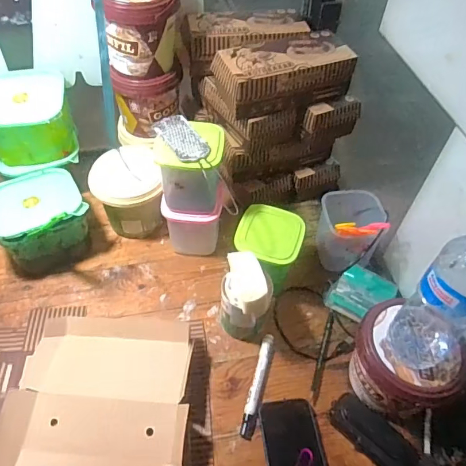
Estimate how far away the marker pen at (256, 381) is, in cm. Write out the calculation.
Edges: (270, 334), (244, 439)
True span across the view ≈ 15.5 cm
Span in pixels = √((270 - 244)² + (439 - 334)²) = 108 px
Focal length ≈ 420 px
Distance from the camera = focal length × true span / span in pixels = 420 × 15.5 / 108 = 60.3 cm
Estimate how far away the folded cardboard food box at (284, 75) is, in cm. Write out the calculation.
Edges: (216, 88), (357, 60)
True span across the view ≈ 23.0 cm
Span in pixels = √((357 - 216)² + (88 - 60)²) = 144 px
Distance from the camera = focal length × true span / span in pixels = 420 × 23.0 / 144 = 67.1 cm
